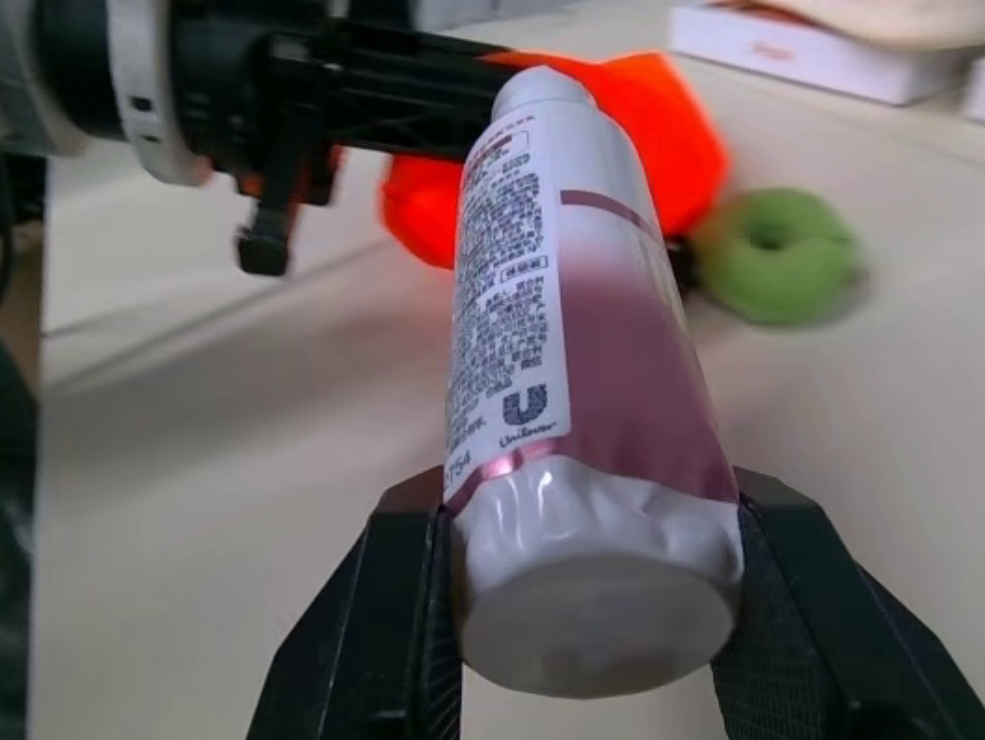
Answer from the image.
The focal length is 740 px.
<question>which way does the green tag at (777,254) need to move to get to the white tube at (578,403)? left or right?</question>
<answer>left</answer>
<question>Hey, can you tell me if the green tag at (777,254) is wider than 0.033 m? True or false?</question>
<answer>true</answer>
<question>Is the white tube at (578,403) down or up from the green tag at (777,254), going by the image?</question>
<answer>down</answer>
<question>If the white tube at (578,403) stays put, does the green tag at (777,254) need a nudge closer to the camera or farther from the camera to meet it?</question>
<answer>closer</answer>
